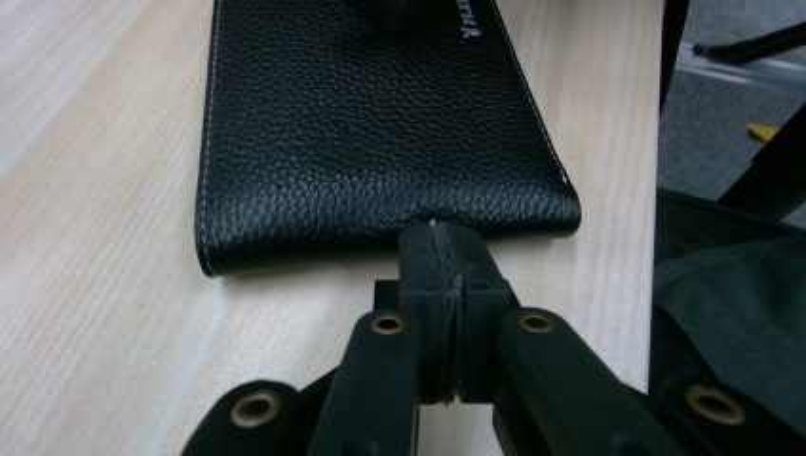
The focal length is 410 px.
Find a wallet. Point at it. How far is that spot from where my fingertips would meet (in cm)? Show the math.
Where the fingertips would meet: at (438, 255), depth ~ 11.4 cm
Wallet: at (377, 135), depth ~ 10.4 cm
Ahead = object depth - fingertip depth = 10.4 - 11.4 = -1.0 cm
Right of the fingertips ~ -1.6 cm
Down from the fingertips ~ -3.1 cm
Total distance = sqrt(ahead**2 + right**2 + down**2) = sqrt((-1.0)**2 + (-1.6)**2 + (-3.1)**2) = 3.6 cm
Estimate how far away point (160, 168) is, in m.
0.13
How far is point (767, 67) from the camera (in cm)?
98.0
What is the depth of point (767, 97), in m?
0.94
